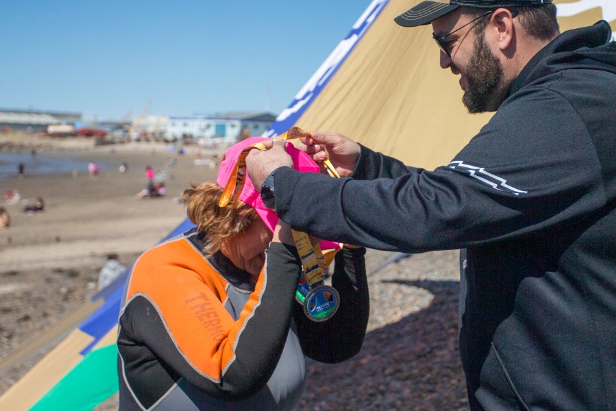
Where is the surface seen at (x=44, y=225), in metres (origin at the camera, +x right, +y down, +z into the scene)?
(-9.02, 0.66, 22.55)

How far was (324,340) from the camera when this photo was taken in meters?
2.35

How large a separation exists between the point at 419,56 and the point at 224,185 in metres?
2.39

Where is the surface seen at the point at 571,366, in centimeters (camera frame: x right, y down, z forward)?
(63, 38, 148)

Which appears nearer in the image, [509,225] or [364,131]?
[509,225]

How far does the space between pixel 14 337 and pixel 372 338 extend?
540cm

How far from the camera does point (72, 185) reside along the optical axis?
38.7 meters

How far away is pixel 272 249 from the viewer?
1.84 metres

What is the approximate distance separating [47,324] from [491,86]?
9289 millimetres

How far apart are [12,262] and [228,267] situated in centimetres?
1537

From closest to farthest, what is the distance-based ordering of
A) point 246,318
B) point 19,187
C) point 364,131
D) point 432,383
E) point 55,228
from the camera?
point 246,318, point 364,131, point 432,383, point 55,228, point 19,187

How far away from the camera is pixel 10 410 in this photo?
4034 millimetres

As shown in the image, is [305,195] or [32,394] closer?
[305,195]

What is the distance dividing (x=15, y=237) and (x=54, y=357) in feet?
57.2

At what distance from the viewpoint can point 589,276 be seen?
4.80 ft

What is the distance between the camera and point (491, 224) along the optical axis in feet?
4.66

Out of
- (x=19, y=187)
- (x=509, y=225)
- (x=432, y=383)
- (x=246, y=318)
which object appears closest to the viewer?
(x=509, y=225)

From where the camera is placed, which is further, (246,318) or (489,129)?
(246,318)

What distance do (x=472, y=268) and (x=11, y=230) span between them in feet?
72.9

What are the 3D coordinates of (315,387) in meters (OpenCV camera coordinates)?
(0.08, 1.59, 5.68)

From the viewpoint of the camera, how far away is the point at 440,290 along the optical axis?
8.09m

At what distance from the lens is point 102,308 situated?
13.2 ft

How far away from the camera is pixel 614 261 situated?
57.3 inches
